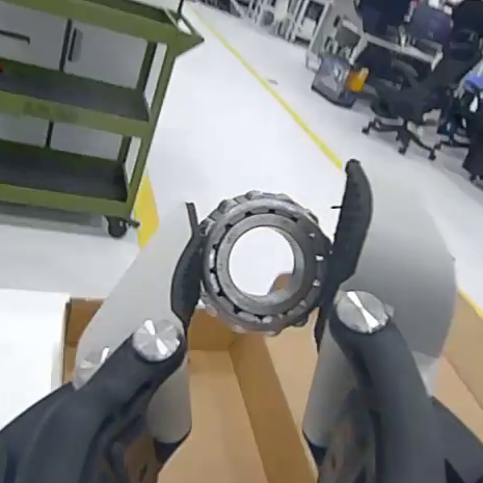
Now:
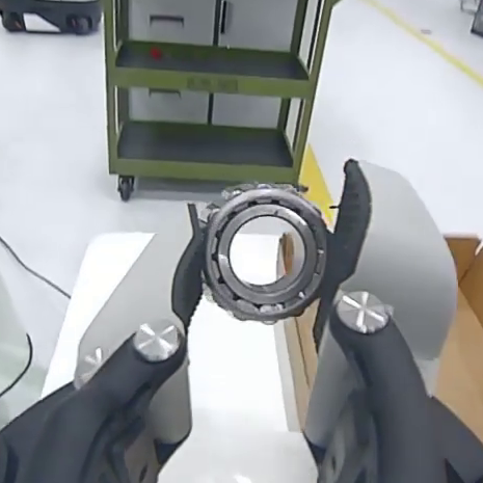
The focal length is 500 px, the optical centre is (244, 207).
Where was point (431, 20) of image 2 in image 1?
[278, 71]
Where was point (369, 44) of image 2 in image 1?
[222, 85]
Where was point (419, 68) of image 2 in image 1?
[264, 114]
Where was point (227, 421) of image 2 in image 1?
out of view
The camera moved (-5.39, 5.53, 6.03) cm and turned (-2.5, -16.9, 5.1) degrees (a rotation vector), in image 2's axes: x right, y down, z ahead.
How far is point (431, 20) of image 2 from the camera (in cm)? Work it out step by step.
Same point in image 1: (278, 71)
Lens distortion: too large to triangulate
Depth ≈ 405.2 cm
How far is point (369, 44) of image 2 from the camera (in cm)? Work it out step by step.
Same point in image 1: (222, 85)
Lens distortion: small
Corrected for the turn = (222, 85) rotated by (2.5, 16.9, -5.1) degrees = (360, 53)
Shift in x = 360 - 369 = -9 px, too small to triangulate
Depth ≈ 332.2 cm
